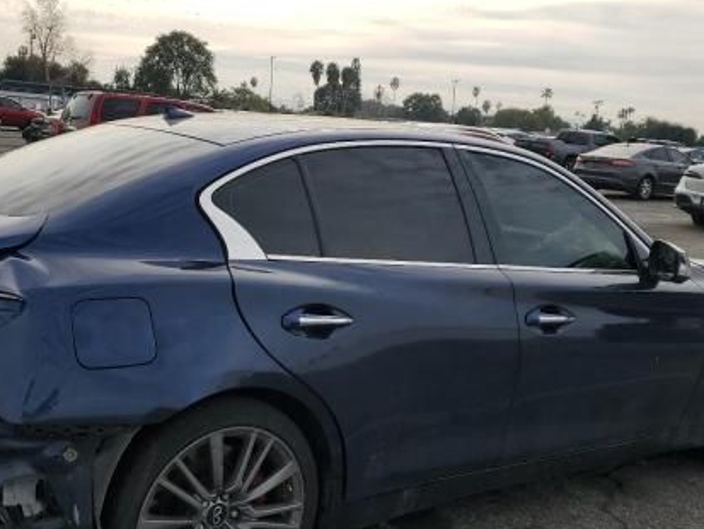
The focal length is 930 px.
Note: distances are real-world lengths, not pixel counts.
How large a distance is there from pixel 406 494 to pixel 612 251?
1.46 metres

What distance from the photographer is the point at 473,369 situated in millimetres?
3361

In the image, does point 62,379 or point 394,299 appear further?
point 394,299

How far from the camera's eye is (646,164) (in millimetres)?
23102

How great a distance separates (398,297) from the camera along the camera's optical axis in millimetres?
3190

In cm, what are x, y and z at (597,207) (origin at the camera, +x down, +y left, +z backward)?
(-24, -105, -408)

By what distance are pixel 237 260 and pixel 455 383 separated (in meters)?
0.94

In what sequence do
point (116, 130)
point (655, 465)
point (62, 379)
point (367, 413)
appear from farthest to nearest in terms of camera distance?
point (655, 465) → point (116, 130) → point (367, 413) → point (62, 379)

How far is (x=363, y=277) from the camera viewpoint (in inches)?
124

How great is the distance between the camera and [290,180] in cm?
316

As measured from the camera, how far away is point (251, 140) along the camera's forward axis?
3.24 metres

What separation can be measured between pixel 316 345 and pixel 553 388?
3.74ft

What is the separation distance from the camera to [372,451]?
3152 mm

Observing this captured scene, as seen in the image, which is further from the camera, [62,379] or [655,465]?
[655,465]

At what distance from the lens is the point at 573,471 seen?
3.89m

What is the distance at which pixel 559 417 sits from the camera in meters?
3.70

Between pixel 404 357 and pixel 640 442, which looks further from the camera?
pixel 640 442

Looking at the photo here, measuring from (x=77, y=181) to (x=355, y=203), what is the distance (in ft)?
3.15

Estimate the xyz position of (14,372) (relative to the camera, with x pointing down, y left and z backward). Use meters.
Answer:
(0.29, 0.91, -2.45)

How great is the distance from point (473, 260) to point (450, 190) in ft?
0.93

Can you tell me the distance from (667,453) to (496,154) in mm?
1815

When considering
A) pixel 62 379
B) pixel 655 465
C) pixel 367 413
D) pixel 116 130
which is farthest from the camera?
pixel 655 465

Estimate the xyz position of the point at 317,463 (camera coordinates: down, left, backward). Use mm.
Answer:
(660, 114, -3091)
